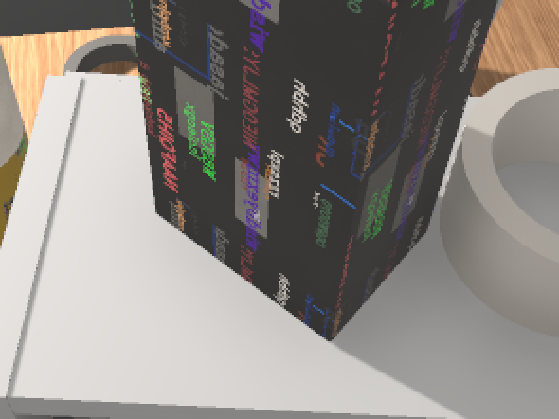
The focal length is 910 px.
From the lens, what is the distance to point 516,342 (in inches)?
13.82

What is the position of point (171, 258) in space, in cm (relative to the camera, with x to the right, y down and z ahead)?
(-4.3, 2.0, 36.6)

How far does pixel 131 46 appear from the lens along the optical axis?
88.0cm

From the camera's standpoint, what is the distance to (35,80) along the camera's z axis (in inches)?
34.61

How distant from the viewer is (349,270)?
0.310m

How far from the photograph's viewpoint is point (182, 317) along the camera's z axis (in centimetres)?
35.2

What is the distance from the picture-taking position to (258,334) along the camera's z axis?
34.9 centimetres

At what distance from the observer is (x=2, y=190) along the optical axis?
0.644 metres

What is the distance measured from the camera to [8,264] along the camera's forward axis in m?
0.361

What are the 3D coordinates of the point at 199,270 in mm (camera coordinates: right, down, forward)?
(-32, 24, 364)

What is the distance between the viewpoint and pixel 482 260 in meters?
0.345
